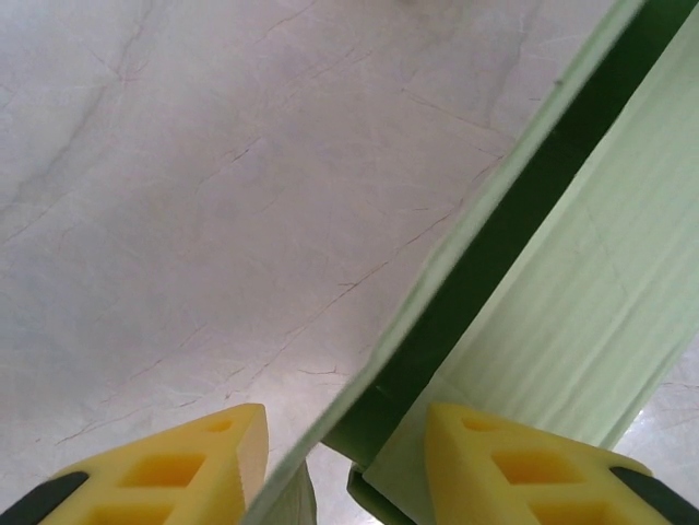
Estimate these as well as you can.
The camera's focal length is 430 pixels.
am i right that the surface at <81, 58> is further from camera than the surface at <246, 408>
(Y/N)
Y
If you measured straight from the surface at <142, 185> to the surface at <246, 408> with a ruler, what would you get (mm)? Leave out the unit.
152
how far away is the surface at <173, 304> from the camera in this shot
Give it in mm. Leave out the unit.
197
The surface at <142, 185> is how far from the camera (mm)? Leave out the unit.
201
Give the 3D distance separating the surface at <81, 58> and the surface at <453, 80>. Give it in mm. Leave out the unit.
180
Estimate the camera's range to the surface at <473, 431>. Give it in mm. Leave out the unit.
75
Camera-to-surface at <158, 168> range (mm)? Leave out the unit.
201
Please report the distance between the lens and the surface at <453, 80>. Give it in mm. Leave out the unit.
196
